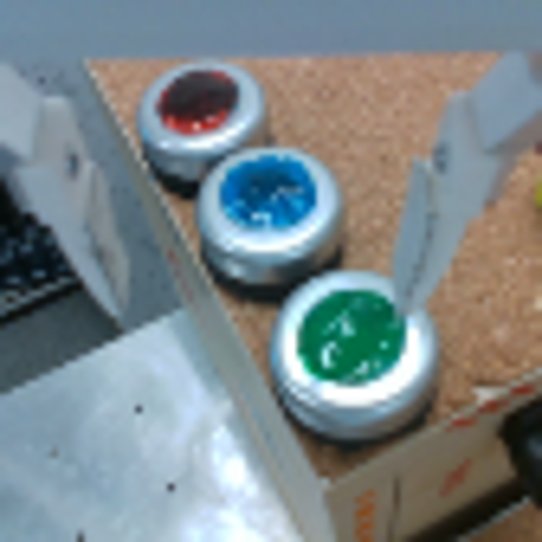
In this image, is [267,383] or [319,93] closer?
[267,383]

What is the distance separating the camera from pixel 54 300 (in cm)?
180.3

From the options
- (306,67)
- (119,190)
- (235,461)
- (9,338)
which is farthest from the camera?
(9,338)

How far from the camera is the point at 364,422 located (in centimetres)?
25.8

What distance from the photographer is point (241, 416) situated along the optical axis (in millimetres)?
679

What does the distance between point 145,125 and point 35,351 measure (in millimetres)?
1525

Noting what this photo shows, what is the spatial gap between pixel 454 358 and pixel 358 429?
6.5 centimetres

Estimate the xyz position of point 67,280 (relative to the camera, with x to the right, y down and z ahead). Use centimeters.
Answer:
(-54.7, 2.3, 177.4)

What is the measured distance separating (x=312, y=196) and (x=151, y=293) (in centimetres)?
138.9

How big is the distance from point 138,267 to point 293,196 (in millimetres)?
1311

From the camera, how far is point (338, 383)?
10.13 inches

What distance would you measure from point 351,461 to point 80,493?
537 mm

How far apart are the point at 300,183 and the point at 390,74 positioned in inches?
5.14

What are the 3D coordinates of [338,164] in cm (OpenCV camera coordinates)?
(3.3, -5.8, 36.7)

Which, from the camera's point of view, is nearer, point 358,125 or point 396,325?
point 396,325

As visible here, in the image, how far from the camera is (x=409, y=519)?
1.370 feet

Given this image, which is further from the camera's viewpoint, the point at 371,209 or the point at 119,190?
the point at 119,190

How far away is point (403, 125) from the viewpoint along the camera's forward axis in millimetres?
376

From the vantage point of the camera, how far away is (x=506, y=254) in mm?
323

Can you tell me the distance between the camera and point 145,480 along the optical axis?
73.0 cm

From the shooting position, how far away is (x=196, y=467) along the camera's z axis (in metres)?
0.73

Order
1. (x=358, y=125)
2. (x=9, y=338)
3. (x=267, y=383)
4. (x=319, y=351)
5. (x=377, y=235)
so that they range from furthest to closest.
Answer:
(x=9, y=338), (x=358, y=125), (x=377, y=235), (x=267, y=383), (x=319, y=351)

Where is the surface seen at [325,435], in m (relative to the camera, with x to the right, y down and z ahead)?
(0.019, 0.066, 0.275)
